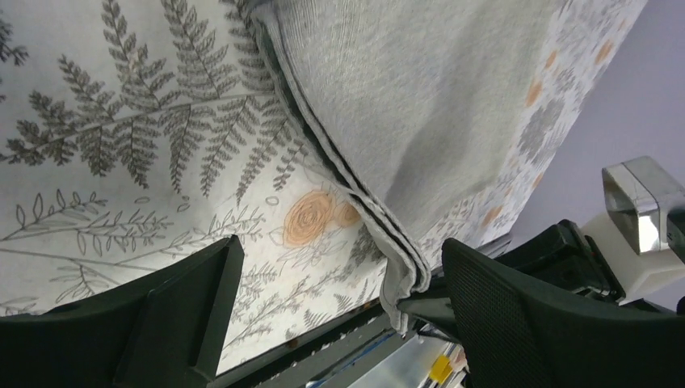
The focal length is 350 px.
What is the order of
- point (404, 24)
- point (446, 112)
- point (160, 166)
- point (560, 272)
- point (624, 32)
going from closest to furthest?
point (160, 166)
point (404, 24)
point (560, 272)
point (446, 112)
point (624, 32)

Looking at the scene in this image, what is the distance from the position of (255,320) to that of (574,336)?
19.4 centimetres

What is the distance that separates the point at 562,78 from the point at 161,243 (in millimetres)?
496

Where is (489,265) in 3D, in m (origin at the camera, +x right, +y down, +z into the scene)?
(0.045, 0.021, 0.106)

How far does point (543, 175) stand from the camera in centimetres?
68.3

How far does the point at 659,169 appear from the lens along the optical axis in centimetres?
18.6

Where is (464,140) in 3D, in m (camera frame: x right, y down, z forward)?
(0.103, -0.049, 0.297)

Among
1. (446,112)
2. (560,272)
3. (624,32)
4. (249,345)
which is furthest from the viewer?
(624,32)

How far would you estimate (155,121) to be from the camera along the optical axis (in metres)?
0.117

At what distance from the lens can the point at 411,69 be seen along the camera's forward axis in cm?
19.4

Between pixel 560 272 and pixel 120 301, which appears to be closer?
pixel 120 301

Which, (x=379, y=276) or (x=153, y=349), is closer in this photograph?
(x=153, y=349)

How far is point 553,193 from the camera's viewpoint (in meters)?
0.742

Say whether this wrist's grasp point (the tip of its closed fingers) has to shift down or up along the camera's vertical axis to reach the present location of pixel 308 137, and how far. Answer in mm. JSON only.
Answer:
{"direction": "up", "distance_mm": 47}

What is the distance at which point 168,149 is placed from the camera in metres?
0.125

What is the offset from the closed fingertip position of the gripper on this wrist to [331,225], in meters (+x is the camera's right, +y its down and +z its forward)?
(-0.006, 0.000, 0.079)

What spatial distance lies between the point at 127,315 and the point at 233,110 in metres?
0.087

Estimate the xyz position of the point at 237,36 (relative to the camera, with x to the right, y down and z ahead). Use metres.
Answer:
(-0.038, -0.057, 0.122)

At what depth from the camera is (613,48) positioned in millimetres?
569

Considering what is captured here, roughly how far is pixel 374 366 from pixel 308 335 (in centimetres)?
23.0

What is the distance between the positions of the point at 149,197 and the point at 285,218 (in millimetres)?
75

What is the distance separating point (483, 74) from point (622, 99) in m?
0.583

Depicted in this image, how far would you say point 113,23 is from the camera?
0.096 metres

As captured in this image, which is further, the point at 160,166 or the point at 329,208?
the point at 329,208

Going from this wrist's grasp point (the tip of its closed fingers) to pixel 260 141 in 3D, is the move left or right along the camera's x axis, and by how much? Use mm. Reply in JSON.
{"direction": "left", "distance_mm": 35}

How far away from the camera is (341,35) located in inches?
5.84

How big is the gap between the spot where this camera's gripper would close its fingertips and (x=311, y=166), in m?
0.052
